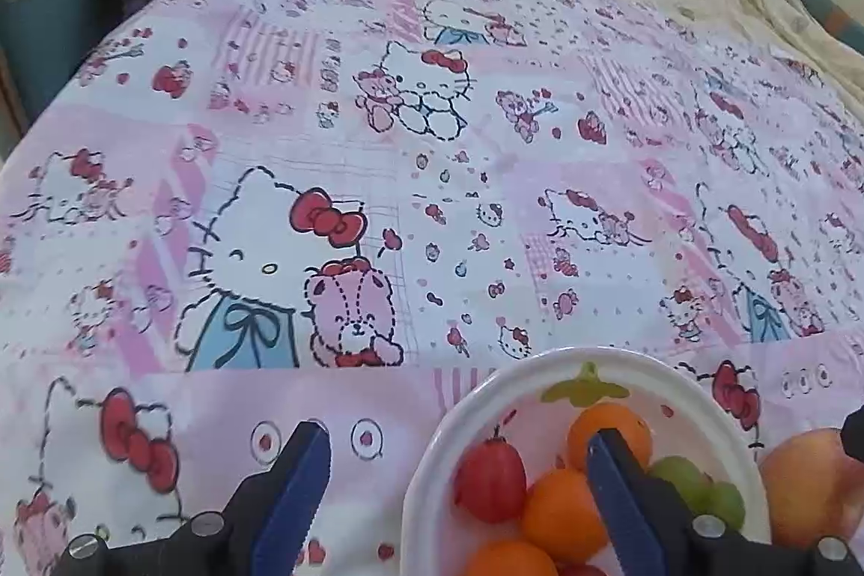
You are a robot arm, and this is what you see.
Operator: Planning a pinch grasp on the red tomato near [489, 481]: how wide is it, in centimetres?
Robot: 3.0 centimetres
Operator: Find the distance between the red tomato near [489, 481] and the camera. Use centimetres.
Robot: 18.3 centimetres
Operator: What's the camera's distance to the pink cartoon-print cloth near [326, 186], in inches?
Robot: 10.1 inches
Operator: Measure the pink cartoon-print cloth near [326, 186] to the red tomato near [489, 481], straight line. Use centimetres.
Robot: 18.5 centimetres
